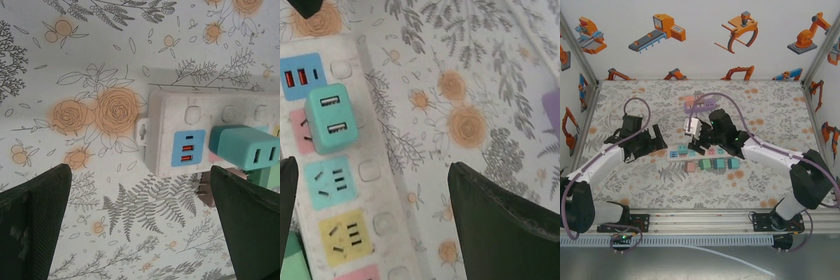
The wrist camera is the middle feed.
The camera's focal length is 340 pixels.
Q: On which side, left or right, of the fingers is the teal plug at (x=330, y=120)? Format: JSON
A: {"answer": "left"}
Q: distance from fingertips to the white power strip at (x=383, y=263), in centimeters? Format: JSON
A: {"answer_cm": 13.2}
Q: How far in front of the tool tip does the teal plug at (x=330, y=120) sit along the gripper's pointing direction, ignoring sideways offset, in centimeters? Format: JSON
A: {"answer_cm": 5.8}
